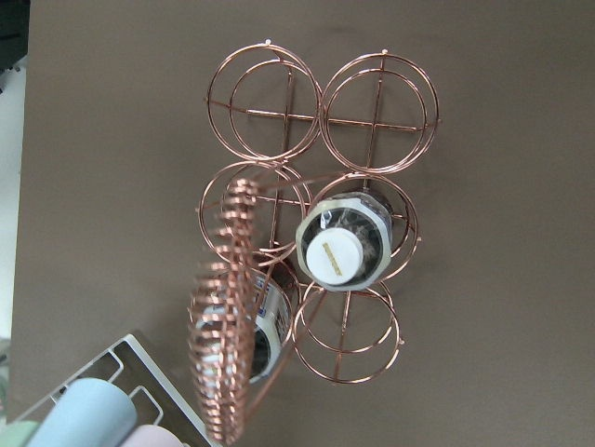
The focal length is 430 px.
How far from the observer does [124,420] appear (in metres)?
0.407

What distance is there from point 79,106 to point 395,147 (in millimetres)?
339

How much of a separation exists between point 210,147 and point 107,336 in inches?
10.03

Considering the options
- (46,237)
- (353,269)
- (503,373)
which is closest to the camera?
(353,269)

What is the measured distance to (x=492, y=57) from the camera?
401 millimetres

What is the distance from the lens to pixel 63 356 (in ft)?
1.705

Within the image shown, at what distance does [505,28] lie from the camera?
1.299 ft

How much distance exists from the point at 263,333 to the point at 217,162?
213 mm

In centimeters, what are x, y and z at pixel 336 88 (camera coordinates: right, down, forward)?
(3.8, -13.5, 42.7)

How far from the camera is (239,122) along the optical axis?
17.55 inches

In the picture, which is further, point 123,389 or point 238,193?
point 123,389

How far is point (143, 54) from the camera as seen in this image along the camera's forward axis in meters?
0.449

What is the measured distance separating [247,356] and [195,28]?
35.5 cm

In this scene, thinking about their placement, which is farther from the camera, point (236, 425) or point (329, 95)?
point (329, 95)

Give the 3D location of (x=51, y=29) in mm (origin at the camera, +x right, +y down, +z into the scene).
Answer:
(-263, -210, 459)

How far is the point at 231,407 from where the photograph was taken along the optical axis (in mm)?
215

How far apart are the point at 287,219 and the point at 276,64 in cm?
15.5

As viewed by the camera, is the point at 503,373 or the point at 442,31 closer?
the point at 442,31

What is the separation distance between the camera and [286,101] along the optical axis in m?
0.433

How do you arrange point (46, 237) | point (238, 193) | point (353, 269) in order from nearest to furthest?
point (238, 193)
point (353, 269)
point (46, 237)

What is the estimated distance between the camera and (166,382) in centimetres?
49.9

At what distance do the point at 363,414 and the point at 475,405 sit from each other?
0.118m

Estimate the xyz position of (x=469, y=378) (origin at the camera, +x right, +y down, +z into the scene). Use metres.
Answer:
(0.178, 0.158, 0.449)
